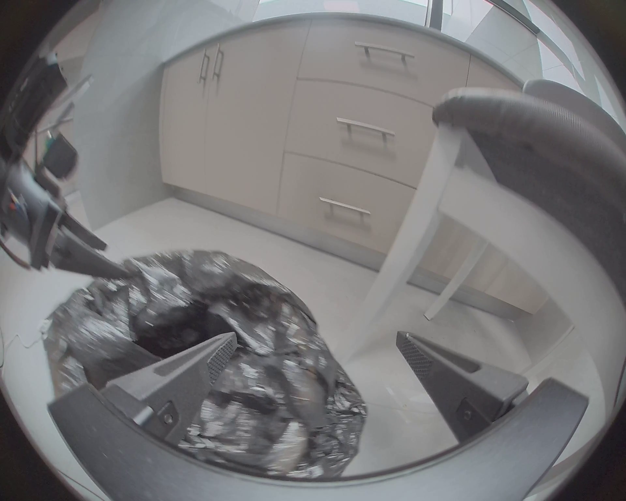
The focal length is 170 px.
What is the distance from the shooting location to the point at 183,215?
27.17 inches

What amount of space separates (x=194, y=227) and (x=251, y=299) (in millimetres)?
689

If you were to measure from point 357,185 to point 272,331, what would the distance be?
1.480 ft

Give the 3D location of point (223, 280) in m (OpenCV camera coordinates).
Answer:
(-0.078, 0.025, 0.135)

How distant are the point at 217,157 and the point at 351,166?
0.512 m

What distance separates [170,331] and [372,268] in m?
0.640

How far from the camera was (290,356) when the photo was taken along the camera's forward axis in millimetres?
105

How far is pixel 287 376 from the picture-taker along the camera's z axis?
9.3 centimetres

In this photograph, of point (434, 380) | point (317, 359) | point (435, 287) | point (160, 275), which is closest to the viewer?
point (434, 380)

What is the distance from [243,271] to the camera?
14.3 cm

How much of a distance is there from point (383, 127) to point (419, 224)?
1.227ft

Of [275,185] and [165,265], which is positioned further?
[275,185]

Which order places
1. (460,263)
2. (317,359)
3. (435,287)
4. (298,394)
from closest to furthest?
(298,394) < (317,359) < (460,263) < (435,287)

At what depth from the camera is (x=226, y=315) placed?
0.430 feet

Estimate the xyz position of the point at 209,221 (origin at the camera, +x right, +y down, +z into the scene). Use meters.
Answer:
(-0.475, -0.133, 0.686)

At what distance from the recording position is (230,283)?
0.443ft

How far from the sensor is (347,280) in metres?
0.566

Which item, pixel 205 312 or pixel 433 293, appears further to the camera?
pixel 433 293

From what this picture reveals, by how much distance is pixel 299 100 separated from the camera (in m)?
0.382

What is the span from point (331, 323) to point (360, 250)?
311 millimetres

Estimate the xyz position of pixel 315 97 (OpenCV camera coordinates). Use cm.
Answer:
(0.4, -42.3, 36.6)

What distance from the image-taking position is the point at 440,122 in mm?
97

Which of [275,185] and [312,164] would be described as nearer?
[312,164]
